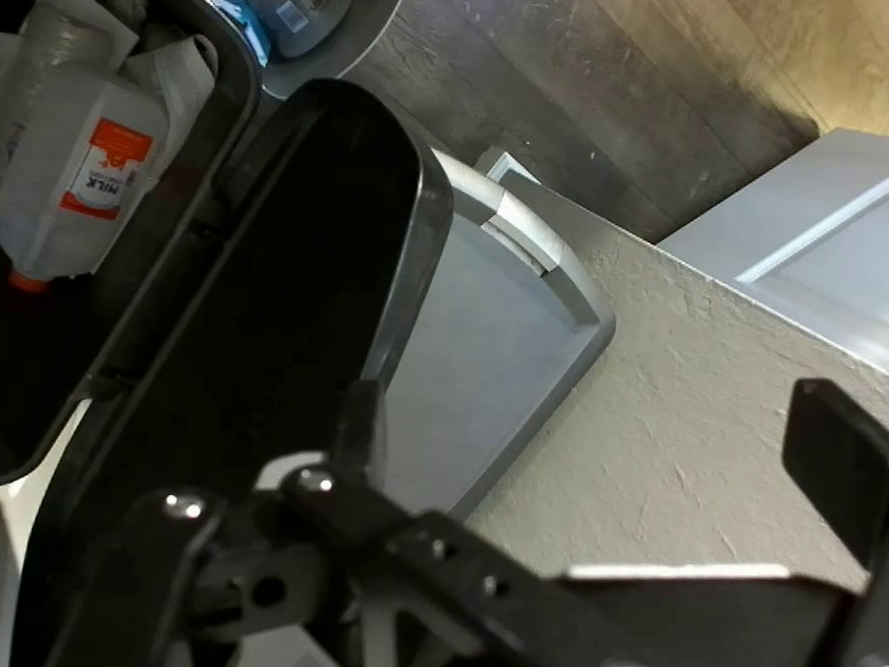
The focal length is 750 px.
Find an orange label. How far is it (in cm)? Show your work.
Location: (119, 144)
Edge pixels: (86, 214), (127, 128)
Size in the image = √((127 - 86)² + (214 - 128)²) = 95 px
Real size ≈ 9.9 cm
Distance from the camera = focal length × real size / size in the image = 750 × 9.9 / 95 = 78.2 cm
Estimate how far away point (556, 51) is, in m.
1.119
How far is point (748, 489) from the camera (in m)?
0.501
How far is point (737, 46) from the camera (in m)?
1.208
